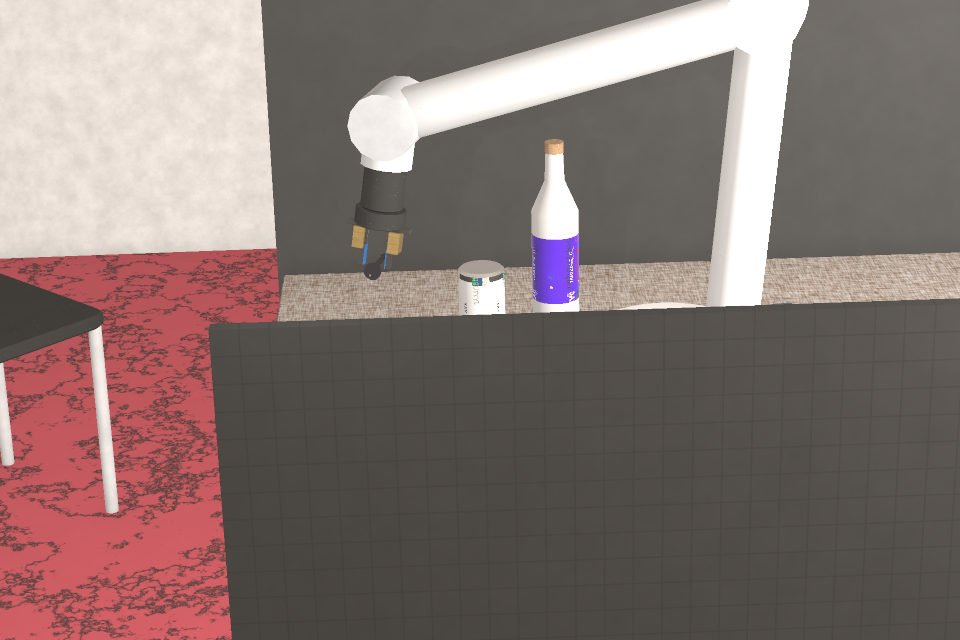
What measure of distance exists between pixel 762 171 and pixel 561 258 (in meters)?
0.588

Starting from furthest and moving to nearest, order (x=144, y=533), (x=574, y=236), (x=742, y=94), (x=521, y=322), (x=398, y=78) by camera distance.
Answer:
(x=144, y=533), (x=574, y=236), (x=398, y=78), (x=742, y=94), (x=521, y=322)

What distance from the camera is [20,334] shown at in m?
4.338

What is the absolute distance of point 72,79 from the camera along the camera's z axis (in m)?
5.989

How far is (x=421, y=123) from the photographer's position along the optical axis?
2980 millimetres

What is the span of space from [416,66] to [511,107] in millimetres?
652

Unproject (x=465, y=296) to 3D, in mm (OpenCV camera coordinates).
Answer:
(-23, -37, 3369)

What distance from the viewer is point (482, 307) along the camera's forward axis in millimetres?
3365

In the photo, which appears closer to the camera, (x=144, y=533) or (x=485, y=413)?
(x=485, y=413)

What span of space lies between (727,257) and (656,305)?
555 mm

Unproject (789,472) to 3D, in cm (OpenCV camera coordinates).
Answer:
(38.2, 18.8, 261.5)

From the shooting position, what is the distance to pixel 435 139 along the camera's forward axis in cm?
361.0

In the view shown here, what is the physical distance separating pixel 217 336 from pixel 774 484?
709 mm

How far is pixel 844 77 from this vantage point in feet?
11.790

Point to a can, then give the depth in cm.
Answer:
[481, 288], 335.3 cm

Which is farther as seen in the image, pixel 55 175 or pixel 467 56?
pixel 55 175

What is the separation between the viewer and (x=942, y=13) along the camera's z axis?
3.559 m

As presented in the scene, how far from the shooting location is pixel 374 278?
10.177 feet
